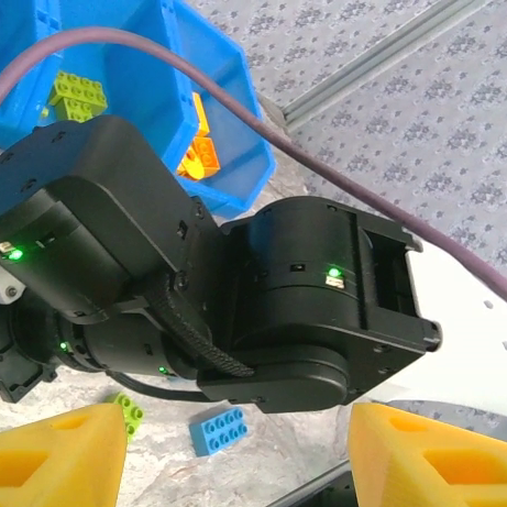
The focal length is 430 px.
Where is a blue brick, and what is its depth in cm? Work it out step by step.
Pixel: (217, 433)
Edge pixels: (213, 418), (224, 447)
Apparent size = sqrt((224 - 213)^2 + (447 - 418)^2) = 31 px
Physical size ≈ 3.0 cm
Depth = focal length * physical size / apparent size = 430 * 3.0 / 31 = 41.6 cm
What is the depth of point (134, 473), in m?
0.374
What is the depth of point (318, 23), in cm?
80.3
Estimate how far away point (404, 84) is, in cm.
87.5
